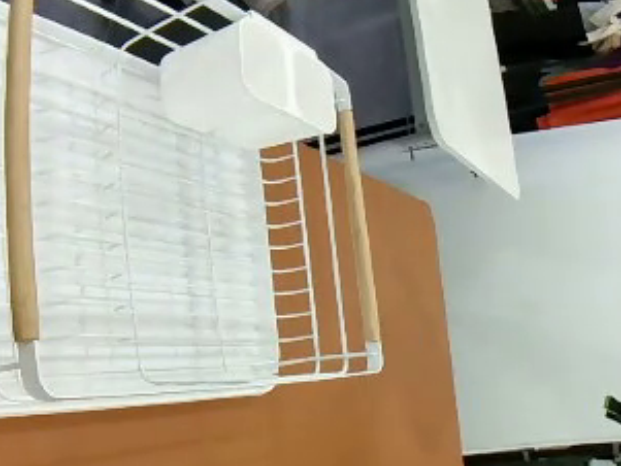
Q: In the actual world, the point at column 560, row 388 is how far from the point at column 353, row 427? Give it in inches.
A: I'd say 44.4 in.
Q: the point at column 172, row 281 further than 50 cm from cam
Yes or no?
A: yes
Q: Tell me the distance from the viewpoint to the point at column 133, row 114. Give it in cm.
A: The point at column 133, row 114 sits about 66.7 cm away.
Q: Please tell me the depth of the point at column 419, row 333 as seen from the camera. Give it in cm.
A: Approximately 116.2 cm.
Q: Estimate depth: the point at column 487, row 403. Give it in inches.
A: Roughly 75.9 in from the viewpoint.
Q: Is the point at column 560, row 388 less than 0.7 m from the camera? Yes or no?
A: no
